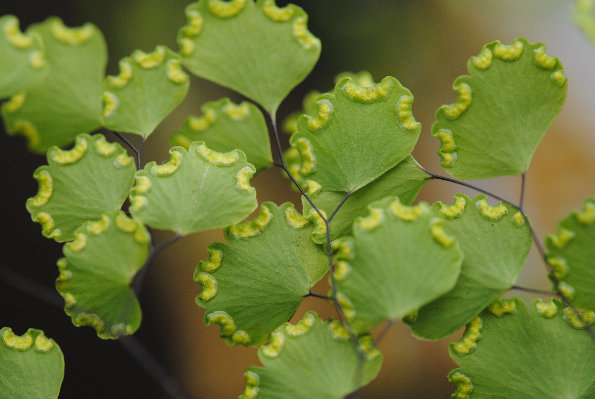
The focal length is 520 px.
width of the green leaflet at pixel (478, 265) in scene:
11 millimetres
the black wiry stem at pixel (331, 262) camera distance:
54 millimetres
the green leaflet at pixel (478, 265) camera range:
54 millimetres
